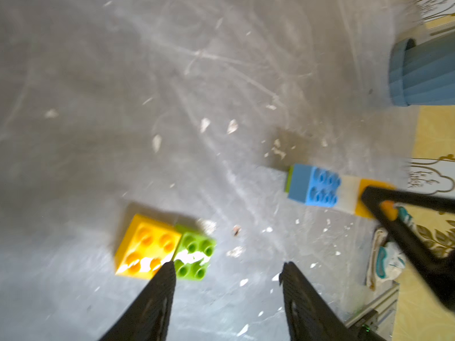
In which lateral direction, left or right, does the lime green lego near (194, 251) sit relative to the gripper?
Left.
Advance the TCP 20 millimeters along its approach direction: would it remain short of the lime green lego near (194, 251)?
Yes.
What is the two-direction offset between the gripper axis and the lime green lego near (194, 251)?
24 millimeters to the left / 32 millimeters down.
